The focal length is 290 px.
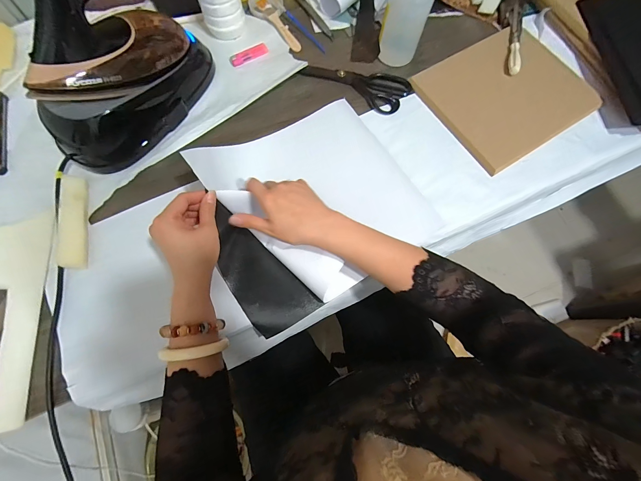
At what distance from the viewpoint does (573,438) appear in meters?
0.194

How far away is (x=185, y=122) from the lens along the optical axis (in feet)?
1.696

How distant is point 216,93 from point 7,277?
1.398 ft

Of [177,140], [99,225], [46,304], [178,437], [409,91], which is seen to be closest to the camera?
[178,437]

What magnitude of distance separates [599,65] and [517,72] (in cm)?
16.7

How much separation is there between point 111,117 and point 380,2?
562mm

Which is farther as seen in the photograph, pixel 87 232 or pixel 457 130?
pixel 457 130

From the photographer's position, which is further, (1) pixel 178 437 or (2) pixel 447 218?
(2) pixel 447 218

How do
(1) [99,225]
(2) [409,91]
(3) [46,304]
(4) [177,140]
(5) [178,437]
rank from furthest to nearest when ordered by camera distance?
(2) [409,91] → (4) [177,140] → (1) [99,225] → (3) [46,304] → (5) [178,437]

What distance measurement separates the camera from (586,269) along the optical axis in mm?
1164

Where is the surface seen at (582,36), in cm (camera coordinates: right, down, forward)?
(51.9, -40.2, 57.0)

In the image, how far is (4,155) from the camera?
1.573 feet

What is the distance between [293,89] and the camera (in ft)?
1.816

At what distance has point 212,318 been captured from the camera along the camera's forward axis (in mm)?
363

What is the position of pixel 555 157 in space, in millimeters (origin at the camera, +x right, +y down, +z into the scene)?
(425, -151, 523)

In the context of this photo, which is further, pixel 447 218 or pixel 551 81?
pixel 551 81

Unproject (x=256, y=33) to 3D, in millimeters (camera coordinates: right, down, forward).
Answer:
(-129, -419, 584)

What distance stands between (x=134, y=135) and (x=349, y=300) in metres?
0.466

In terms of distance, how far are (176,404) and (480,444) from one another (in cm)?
29.8

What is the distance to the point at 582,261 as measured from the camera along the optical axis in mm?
1173

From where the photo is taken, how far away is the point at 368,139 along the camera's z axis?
526mm

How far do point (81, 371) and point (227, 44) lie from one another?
0.615m

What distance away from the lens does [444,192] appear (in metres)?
0.500
